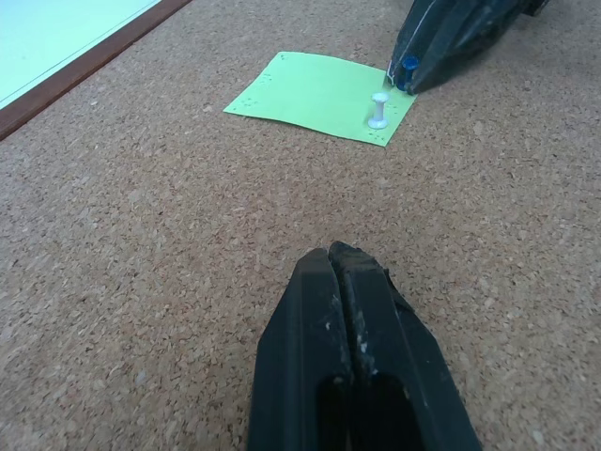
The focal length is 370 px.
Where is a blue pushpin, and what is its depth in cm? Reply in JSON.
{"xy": [409, 63], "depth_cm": 14.8}
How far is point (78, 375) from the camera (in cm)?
9.3
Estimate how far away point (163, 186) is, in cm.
13.2
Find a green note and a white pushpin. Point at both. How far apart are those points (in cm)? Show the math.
Green note: at (320, 93), depth: about 15.9 cm
White pushpin: at (378, 121), depth: about 14.3 cm
Gap in the image plane: about 2.8 cm
Depth gap = 15.9 - 14.3 = 1.6 cm
Distance = sqrt(gap in the image plane^2 + depth gap^2) = sqrt(2.8^2 + 1.6^2) = 3.2 cm
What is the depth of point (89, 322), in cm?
10.2
